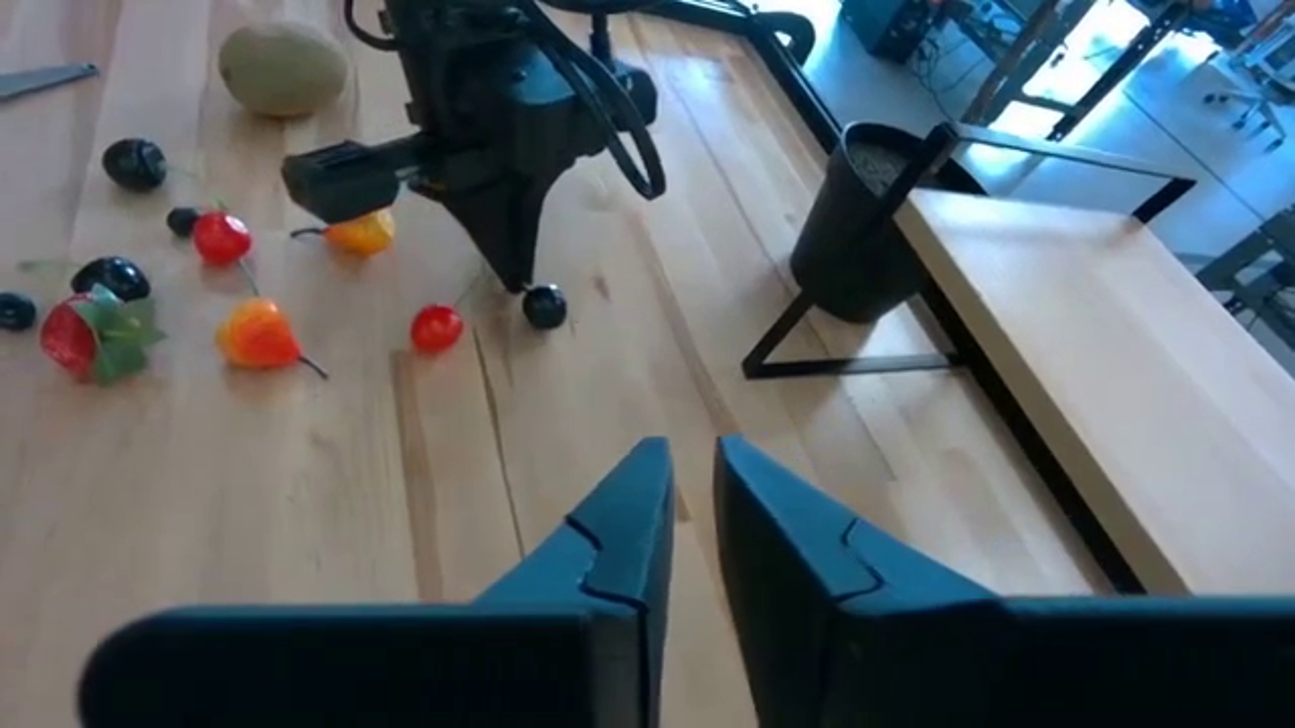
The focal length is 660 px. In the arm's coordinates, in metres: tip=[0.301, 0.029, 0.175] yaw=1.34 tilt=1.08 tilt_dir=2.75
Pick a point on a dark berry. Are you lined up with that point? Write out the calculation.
Dark berry: pixel (132, 158)
Where the gripper would land, going straight down: (525, 716)
Error right in the picture ~ -0.224 m
Error up in the picture ~ 0.219 m
Picture right, in the arm's axes = (cos(yaw), sin(yaw)) = (cos(1.34), sin(1.34)) = (0.229, 0.973)
Picture up, in the arm's axes = (-sin(yaw), cos(yaw)) = (-0.973, 0.229)
Move = error right * picture right + error up * picture up = -0.224 * (0.229, 0.973) + 0.219 * (-0.973, 0.229) = (-0.264, -0.168) m
New position = tip + move = (0.301, 0.029) + (-0.264, -0.168) = (0.037, -0.139) m
Distance to move = sqrt((-0.264)**2 + (-0.168)**2) = 0.313 m
Lined up (within 0.02 m)? 0.313 >= 0.02, so no
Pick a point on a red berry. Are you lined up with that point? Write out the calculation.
Red berry: pixel (438, 324)
Where the gripper would land, going straight down: (525, 716)
Error right in the picture ~ -0.067 m
Error up in the picture ~ 0.162 m
Picture right, in the arm's axes = (cos(yaw), sin(yaw)) = (cos(1.34), sin(1.34)) = (0.229, 0.973)
Picture up, in the arm's axes = (-sin(yaw), cos(yaw)) = (-0.973, 0.229)
Move = error right * picture right + error up * picture up = -0.067 * (0.229, 0.973) + 0.162 * (-0.973, 0.229) = (-0.173, -0.028) m
New position = tip + move = (0.301, 0.029) + (-0.173, -0.028) = (0.128, 0.001) m
Distance to move = sqrt((-0.173)**2 + (-0.028)**2) = 0.175 m
Lined up (within 0.02 m)? 0.175 >= 0.02, so no
